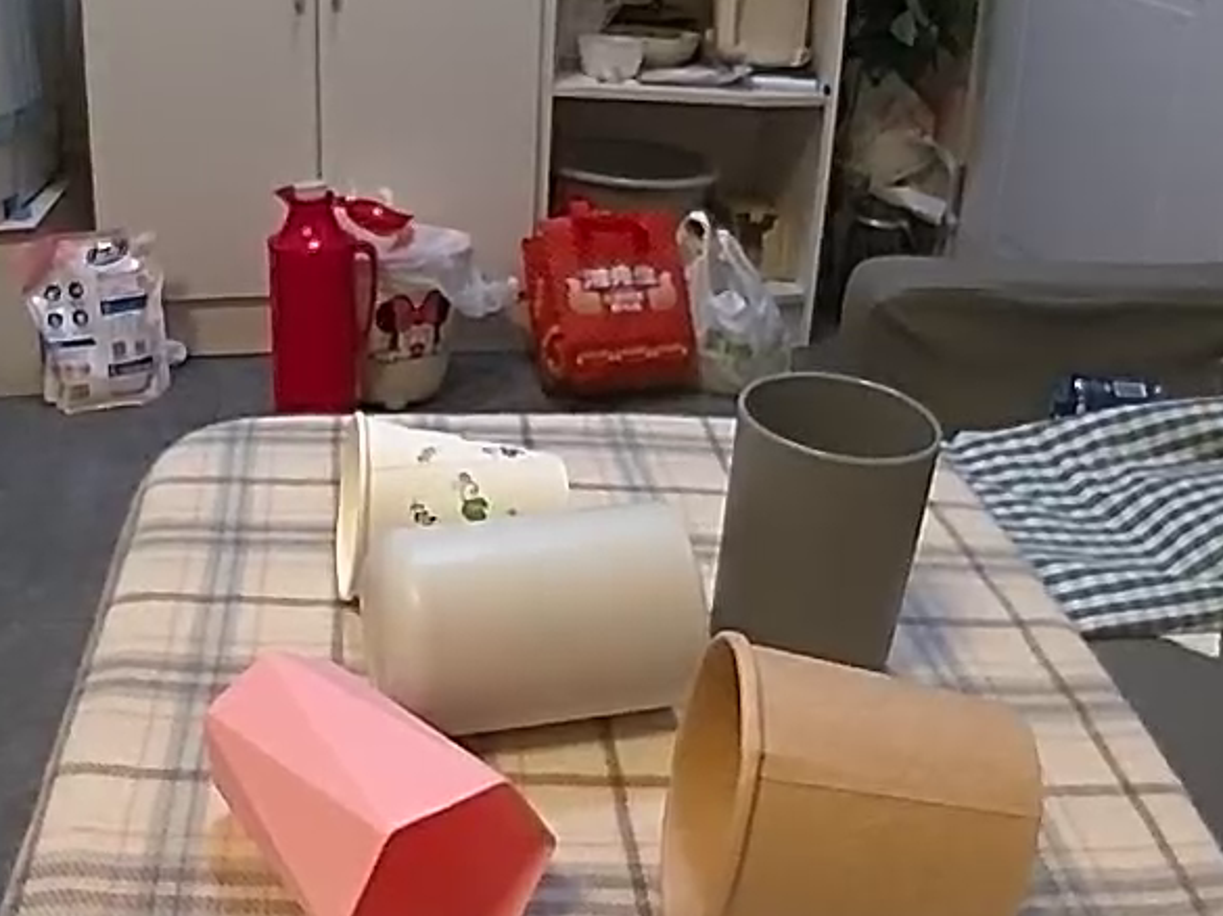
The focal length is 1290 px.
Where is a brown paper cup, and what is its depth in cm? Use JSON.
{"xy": [847, 802], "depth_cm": 31.1}
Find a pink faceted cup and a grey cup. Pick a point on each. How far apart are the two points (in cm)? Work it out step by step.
Pink faceted cup: at (375, 822), depth ≈ 31.3 cm
Grey cup: at (826, 515), depth ≈ 40.9 cm
Gap across the image ≈ 16.7 cm
Depth gap = 40.9 - 31.3 = 9.6 cm
Straight-line distance = √(gap across the image² + depth gap²) = √(16.7² + 9.6²) = 19.3 cm
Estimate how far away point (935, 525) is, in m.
0.566
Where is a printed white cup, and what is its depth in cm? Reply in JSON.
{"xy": [444, 488], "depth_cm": 47.5}
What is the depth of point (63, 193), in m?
1.956
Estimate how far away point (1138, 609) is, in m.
0.858
